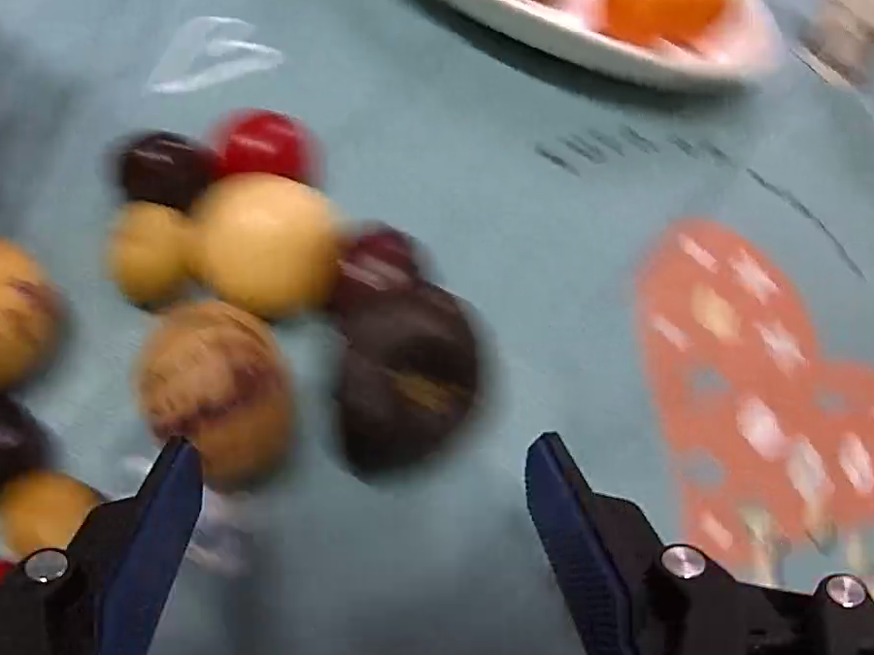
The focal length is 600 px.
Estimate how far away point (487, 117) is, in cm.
22.1
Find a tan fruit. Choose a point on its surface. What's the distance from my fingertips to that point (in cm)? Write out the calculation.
Where the fingertips would meet: at (375, 458), depth: about 12.9 cm
Tan fruit: at (215, 387), depth: about 12.8 cm
Forward = object depth - fingertip depth = 12.8 - 12.9 = -0.1 cm
Right of the fingertips: about -3.5 cm
Down from the fingertips: about -1.6 cm
Total distance = sqrt(forward^2 + right^2 + down^2) = sqrt((-0.1)^2 + (-3.5)^2 + (-1.6)^2) = 3.8 cm
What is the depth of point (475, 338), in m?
0.15
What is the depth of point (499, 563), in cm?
14.4
